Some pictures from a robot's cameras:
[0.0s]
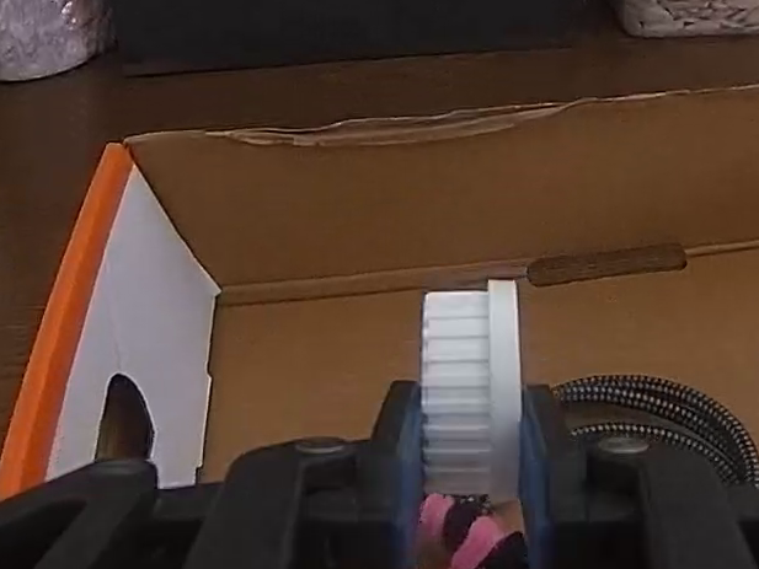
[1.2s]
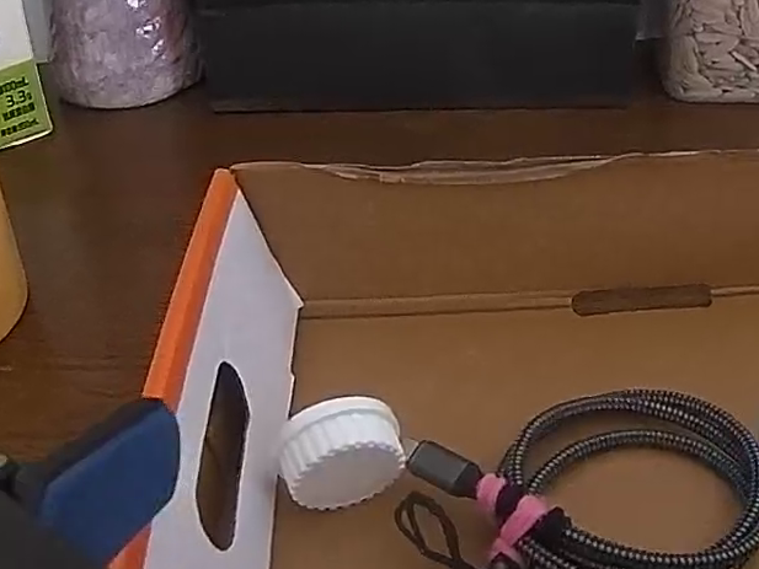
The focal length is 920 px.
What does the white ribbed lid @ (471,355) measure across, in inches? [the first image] roughly 0.6 inches
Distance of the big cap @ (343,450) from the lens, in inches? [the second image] 10.2 inches or so.
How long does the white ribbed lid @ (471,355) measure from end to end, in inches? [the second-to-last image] Approximately 1.3 inches.
